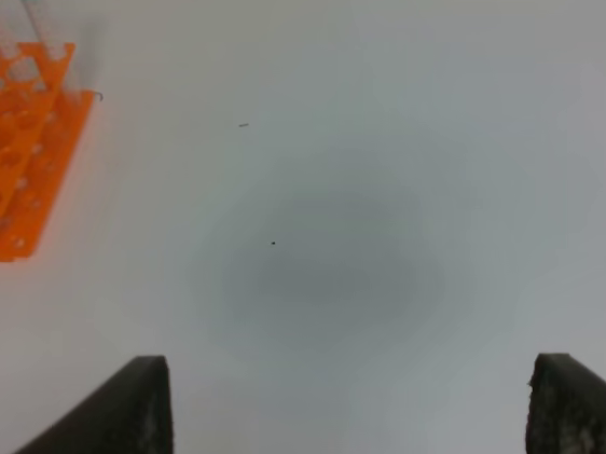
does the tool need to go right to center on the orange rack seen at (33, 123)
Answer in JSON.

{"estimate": false}

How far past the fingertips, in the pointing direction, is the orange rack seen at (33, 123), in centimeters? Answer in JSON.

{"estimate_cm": 36.9}

